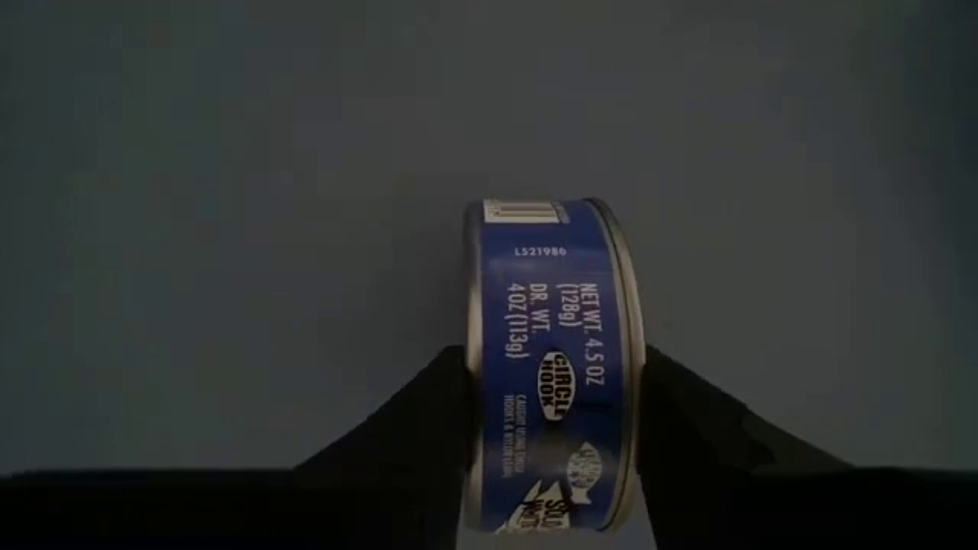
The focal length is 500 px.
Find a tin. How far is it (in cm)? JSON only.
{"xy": [555, 350], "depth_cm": 9.3}
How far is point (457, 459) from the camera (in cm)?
7.9
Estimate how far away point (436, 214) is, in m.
0.17
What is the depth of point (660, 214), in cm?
17.6
